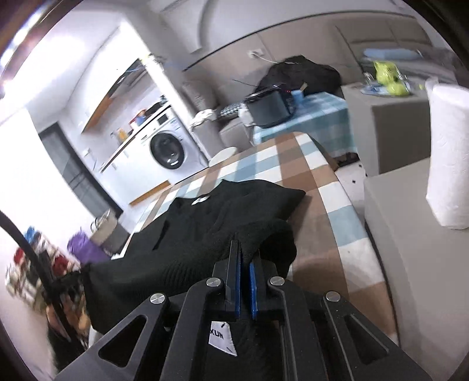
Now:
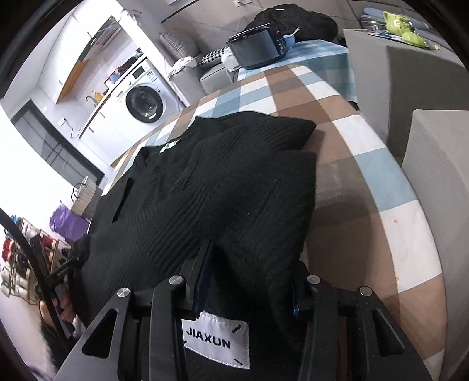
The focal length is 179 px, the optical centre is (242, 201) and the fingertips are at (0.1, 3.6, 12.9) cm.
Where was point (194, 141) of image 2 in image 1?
[221, 200]
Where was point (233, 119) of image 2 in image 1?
[250, 185]
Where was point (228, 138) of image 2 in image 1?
[246, 201]
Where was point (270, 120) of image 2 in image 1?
[276, 189]
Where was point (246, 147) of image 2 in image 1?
[260, 209]
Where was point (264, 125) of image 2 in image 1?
[270, 193]
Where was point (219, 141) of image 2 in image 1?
[240, 202]
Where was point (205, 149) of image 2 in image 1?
[230, 208]
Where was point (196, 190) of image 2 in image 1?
[226, 235]
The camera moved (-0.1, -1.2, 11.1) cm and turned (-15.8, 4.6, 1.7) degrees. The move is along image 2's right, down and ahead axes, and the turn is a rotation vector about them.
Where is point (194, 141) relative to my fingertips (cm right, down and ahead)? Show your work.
Same point in image 1: (221, 200)
Lens distortion: too large to triangulate
Depth ≈ 28.8 cm
Right of the camera ≈ -8.2 cm
Down from the camera ≈ -10.2 cm
From the fingertips = (right, down, depth) - fingertips = (-8.2, -10.2, 28.8) - (0.1, 3.6, 12.9) = (-8.3, -13.8, 15.9) cm
Would closing now pinch that exact spot? no
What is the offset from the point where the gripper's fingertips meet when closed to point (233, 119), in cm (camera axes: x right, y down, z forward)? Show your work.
Same point in image 1: (250, 185)
Lens distortion: too large to triangulate
Depth ≈ 26.6 cm
Right of the camera ≈ -1.4 cm
Down from the camera ≈ -13.2 cm
From the fingertips = (right, down, depth) - fingertips = (-1.4, -13.2, 26.6) - (0.1, 3.6, 12.9) = (-1.5, -16.8, 13.7) cm
Would closing now pinch that exact spot? no
